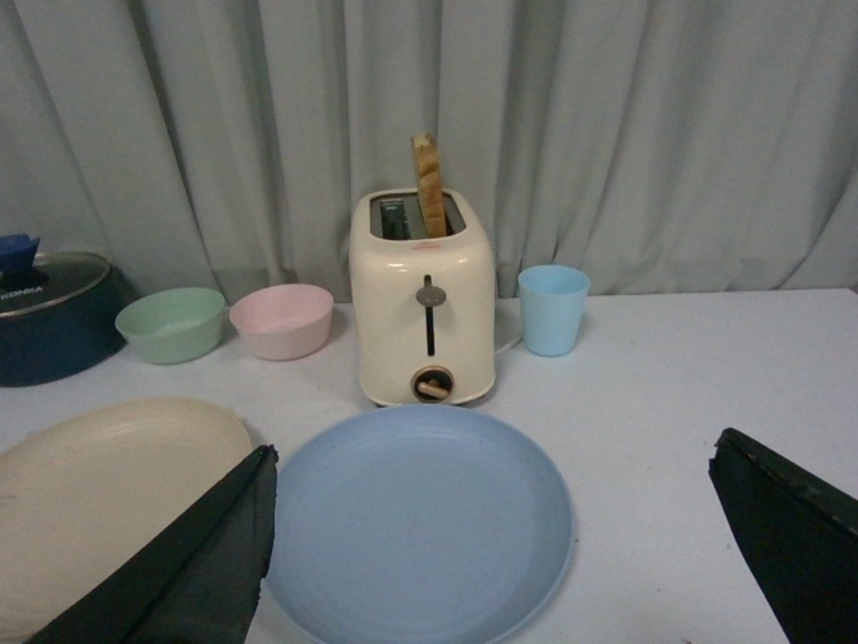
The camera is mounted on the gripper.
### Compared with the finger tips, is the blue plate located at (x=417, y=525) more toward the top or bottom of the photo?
bottom

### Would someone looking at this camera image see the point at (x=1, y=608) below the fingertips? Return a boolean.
true

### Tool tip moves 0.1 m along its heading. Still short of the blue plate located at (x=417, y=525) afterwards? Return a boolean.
true

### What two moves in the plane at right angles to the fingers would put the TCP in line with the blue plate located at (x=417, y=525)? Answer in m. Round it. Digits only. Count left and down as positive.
[0.02, 0.26]

